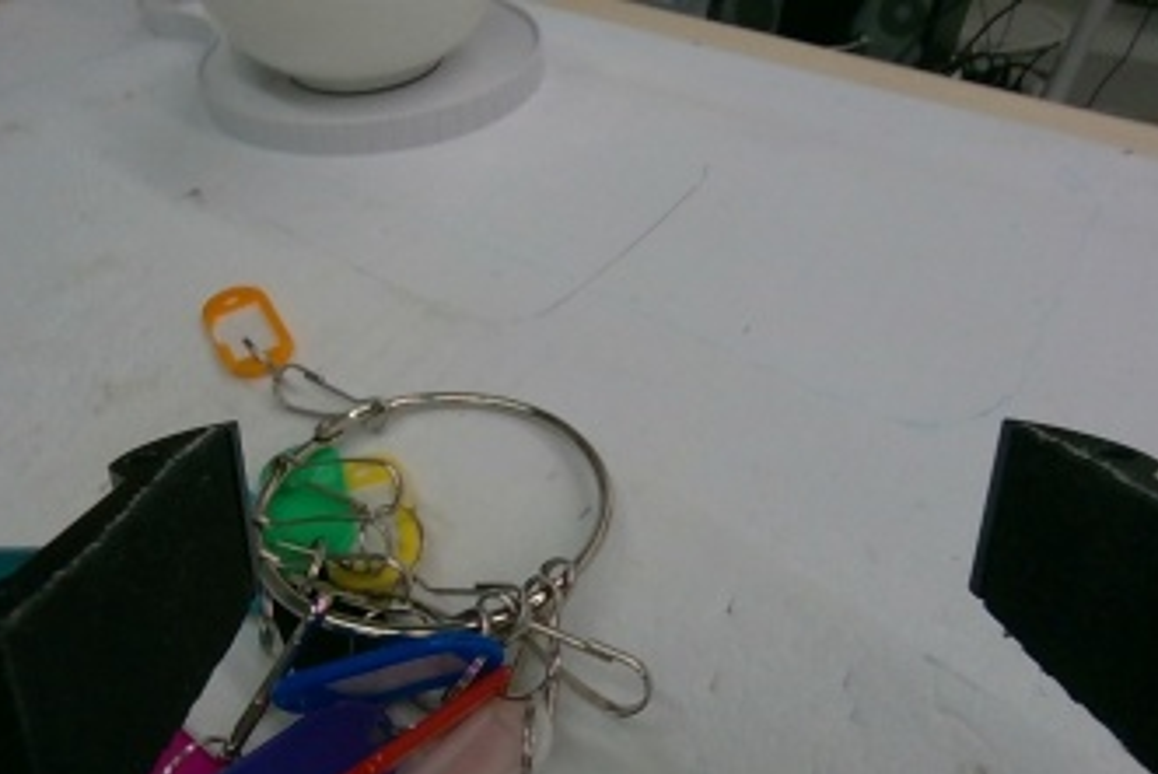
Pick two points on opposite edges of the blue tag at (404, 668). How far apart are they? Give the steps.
Real span ≈ 4.4 cm
Edges: (278, 704), (497, 643)
Span in pixels = √((497 − 278)² + (704 − 643)²) = 227 px
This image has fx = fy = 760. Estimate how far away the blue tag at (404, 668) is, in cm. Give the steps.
Depth = focal length × real span / span in pixels = 760 × 4.4 / 227 = 14.7 cm
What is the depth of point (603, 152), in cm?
31.9
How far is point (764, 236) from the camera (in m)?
0.274
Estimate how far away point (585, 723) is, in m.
0.159
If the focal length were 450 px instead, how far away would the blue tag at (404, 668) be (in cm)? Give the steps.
Depth = focal length × real span / span in pixels = 450 × 4.4 / 227 = 8.7 cm
